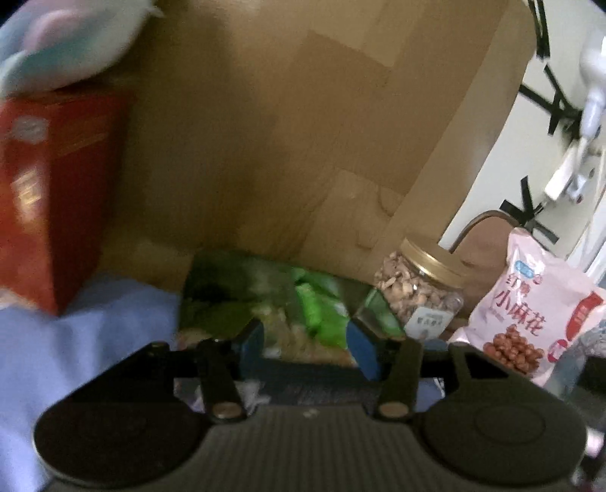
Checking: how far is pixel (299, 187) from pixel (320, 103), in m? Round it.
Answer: roughly 0.09 metres
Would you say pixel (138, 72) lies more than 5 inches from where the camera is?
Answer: yes
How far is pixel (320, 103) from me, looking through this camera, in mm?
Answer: roughly 238 millimetres
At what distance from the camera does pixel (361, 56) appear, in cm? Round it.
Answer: roughly 21 centimetres
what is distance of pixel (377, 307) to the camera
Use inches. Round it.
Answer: roughly 12 inches
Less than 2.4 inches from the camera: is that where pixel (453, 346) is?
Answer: no
